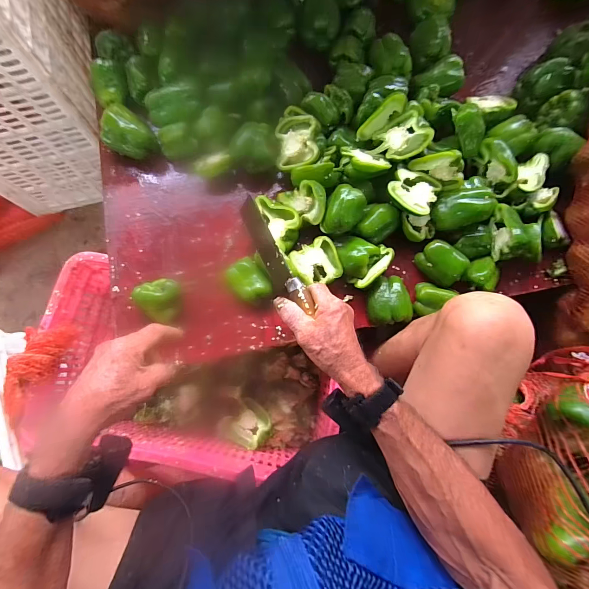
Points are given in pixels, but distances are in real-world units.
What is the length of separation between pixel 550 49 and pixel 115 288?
0.937m

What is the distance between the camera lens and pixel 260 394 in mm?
654

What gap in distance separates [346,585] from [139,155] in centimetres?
68.7

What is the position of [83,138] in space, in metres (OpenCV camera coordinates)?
(-0.456, -0.337, 0.652)

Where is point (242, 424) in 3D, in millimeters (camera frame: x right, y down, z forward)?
(-106, 263, 624)

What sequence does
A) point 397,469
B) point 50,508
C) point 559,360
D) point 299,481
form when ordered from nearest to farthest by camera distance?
point 50,508 < point 397,469 < point 299,481 < point 559,360

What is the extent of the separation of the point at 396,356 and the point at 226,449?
14.20 inches

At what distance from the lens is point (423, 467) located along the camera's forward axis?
320mm

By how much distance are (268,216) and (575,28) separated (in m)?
0.685

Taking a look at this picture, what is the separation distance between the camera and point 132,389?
315 mm

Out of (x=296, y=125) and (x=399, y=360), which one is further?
(x=296, y=125)

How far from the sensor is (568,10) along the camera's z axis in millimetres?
657

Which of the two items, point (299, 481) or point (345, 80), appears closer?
point (299, 481)

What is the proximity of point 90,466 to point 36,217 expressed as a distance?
33.03 inches

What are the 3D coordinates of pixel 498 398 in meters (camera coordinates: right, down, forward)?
(0.215, 0.109, 0.337)

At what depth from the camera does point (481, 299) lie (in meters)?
0.360

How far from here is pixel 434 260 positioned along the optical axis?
21.04 inches

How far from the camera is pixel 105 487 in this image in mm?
323

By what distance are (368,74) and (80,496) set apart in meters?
0.730

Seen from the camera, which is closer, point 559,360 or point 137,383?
point 137,383

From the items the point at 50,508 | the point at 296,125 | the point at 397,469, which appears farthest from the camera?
the point at 296,125

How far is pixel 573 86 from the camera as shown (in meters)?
0.578

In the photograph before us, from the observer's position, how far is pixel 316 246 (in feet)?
1.741
